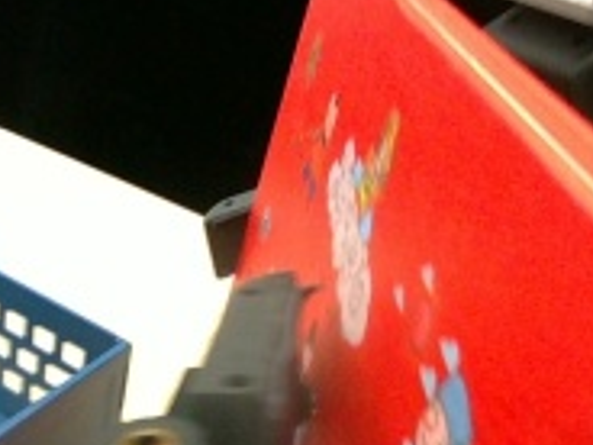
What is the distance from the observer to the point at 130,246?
0.544m

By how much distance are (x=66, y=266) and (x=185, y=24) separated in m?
0.990

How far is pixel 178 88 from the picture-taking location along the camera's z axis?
1.450m

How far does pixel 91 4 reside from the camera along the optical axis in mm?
1479

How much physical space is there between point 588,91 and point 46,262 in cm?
39.8

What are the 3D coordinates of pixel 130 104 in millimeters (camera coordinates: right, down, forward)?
(-346, -245, 1516)

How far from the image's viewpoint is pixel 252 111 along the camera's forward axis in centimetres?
138.9

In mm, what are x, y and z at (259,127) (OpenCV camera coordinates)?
(-70, -184, 1394)

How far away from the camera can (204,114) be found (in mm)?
1442

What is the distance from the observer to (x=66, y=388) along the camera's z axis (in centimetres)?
27.1

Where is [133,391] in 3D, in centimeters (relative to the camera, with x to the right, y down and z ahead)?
(-9.3, 9.7, 39.8)

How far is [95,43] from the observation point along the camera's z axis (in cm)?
150.7

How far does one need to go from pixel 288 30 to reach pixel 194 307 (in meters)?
0.910

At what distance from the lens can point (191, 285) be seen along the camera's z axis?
20.23 inches

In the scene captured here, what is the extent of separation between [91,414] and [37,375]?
57mm

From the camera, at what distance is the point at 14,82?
5.332 feet
